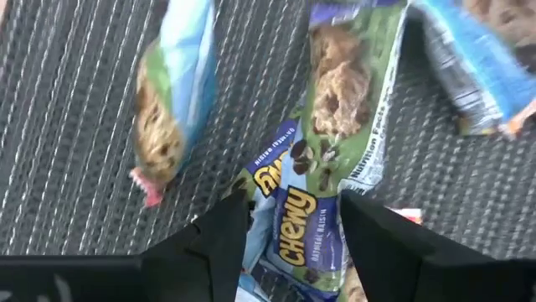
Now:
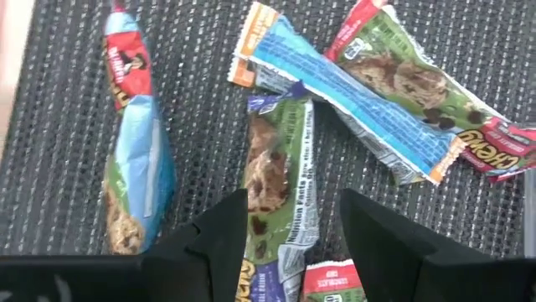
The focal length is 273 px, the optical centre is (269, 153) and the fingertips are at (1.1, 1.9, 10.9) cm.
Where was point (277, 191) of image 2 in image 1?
[354, 113]
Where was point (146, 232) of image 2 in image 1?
[186, 143]
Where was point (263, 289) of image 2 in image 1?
[322, 229]
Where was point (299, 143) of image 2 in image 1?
[387, 57]
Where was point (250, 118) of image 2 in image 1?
[317, 30]
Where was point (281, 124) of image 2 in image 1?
[367, 32]
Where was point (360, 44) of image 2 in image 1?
out of view
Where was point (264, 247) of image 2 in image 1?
[327, 178]
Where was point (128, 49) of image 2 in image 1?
out of view
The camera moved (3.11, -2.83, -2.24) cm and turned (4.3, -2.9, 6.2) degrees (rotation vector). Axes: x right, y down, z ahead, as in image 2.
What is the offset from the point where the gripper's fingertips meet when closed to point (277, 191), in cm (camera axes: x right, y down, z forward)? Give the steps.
In image 1: (354, 113)
Lens distortion: small
With the camera's turn undone = (354, 113) rotated by (-4.3, 2.9, -6.2) degrees = (365, 123)
Disparity in x = 365 - 277 = 88 px
Pixels from centre = 365 - 269 = 96 px
Depth = (focal length * move right - pixels from centre * move ahead) / disparity = (273 * 3.11 - 96 * (-2.24)) / 88 = (849.03 - (-215.04)) / 88 = 1064.07 / 88 = 12.1 cm
Right of the camera = (x - centre x) * depth / focal length = (277 - 269) * 12.1 / 273 = 0.4 cm
Down from the camera = (y - centre y) * depth / focal length = (191 - 153) * 12.1 / 273 = 1.7 cm
From the fingertips = (right, down, depth) - fingertips = (0.4, 1.7, 12.1) - (1.1, 1.9, 10.9) = (-0.7, -0.2, 1.2) cm
Is that point where the fingertips would close? maybe
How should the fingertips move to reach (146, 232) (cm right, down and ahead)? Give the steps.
In image 1: (186, 143)
Lens distortion: small
With the camera's turn undone = (186, 143) rotated by (-4.3, 2.9, -6.2) degrees = (201, 172)
Disparity in y = 172 - 232 = -60 px
Pixels from centre = 172 - 153 = 19 px
Depth = (focal length * move down - pixels from centre * move ahead) / disparity = (273 * (-2.83) - 19 * (-2.24)) / (-60) = (-772.59 - (-42.56)) / (-60) = -730.03 / (-60) = 12.2 cm
Right of the camera = (x - centre x) * depth / focal length = (146 - 269) * 12.2 / 273 = -5.5 cm
Down from the camera = (y - centre y) * depth / focal length = (232 - 153) * 12.2 / 273 = 3.5 cm
From the fingertips = (right, down, depth) - fingertips = (-5.5, 3.5, 12.2) - (1.1, 1.9, 10.9) = (-6.6, 1.6, 1.3) cm
Is that point where the fingertips would close? no
